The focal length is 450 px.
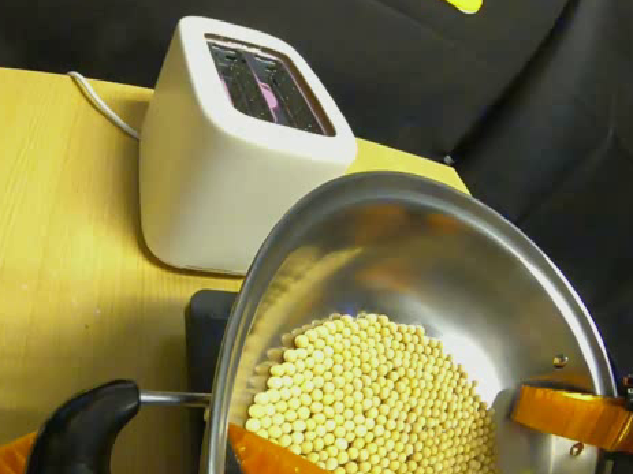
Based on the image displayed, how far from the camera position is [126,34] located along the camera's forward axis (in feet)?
1.82

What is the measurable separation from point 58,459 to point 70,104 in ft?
1.60

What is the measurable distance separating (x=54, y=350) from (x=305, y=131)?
24.5cm

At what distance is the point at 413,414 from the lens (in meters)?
0.22

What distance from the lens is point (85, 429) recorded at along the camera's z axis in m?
0.09

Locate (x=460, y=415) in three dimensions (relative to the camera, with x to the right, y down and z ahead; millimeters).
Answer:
(98, 117, 240)

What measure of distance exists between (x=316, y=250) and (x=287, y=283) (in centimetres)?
2.3

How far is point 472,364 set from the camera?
275mm

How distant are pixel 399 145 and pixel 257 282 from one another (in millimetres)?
924

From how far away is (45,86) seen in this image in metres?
0.44

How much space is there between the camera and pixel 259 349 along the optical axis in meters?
0.18

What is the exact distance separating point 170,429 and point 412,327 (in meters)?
0.18

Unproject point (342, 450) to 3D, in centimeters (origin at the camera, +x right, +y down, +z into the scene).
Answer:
(2.1, 10.8, 18.3)

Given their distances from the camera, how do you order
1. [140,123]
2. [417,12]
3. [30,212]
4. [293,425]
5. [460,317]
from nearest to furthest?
[293,425], [460,317], [30,212], [140,123], [417,12]

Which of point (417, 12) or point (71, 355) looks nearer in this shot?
point (71, 355)

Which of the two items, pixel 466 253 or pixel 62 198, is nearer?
pixel 466 253

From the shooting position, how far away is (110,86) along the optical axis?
499 mm

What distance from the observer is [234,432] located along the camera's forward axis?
0.13 meters

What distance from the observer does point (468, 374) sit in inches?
10.58

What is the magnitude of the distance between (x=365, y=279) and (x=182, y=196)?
0.14m

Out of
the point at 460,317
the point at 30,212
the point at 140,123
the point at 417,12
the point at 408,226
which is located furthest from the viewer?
the point at 417,12

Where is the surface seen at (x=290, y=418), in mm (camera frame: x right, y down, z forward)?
(-6, 89, 179)
